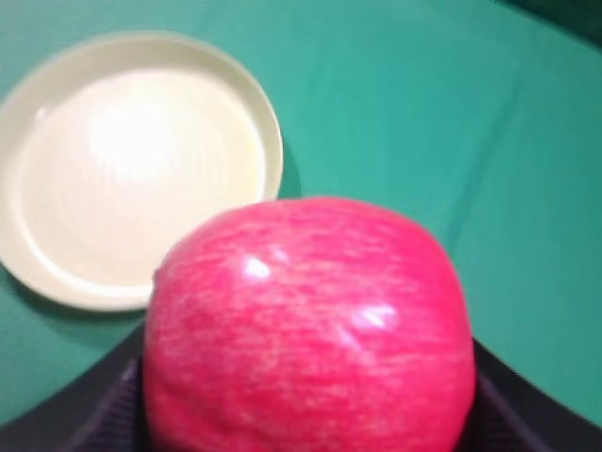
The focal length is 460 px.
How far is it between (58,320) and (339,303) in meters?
0.201

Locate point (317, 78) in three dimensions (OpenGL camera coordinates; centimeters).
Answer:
(1.0, 8.3, -27.5)

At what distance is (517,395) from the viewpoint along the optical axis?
0.082 m

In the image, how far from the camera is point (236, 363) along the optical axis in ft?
0.240

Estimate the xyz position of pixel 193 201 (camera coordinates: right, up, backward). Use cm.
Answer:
(-5.8, 0.9, -25.1)

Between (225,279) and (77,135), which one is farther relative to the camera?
(77,135)

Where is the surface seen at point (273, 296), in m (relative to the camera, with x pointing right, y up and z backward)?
(-0.004, -0.013, -0.076)

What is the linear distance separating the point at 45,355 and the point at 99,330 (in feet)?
0.086

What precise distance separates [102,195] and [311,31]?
15.6 centimetres

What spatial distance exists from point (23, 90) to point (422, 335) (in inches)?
10.67

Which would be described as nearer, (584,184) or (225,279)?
(225,279)

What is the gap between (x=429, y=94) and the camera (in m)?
0.275

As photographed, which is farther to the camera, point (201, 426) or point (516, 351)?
point (516, 351)

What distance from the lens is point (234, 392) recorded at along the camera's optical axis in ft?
0.238

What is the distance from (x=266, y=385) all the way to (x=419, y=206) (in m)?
0.199

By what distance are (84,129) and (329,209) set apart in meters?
0.220

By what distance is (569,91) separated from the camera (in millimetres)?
279

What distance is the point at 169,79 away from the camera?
0.892 ft

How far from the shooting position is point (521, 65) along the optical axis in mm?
283

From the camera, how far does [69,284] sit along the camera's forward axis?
0.764 ft

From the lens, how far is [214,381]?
0.074 m
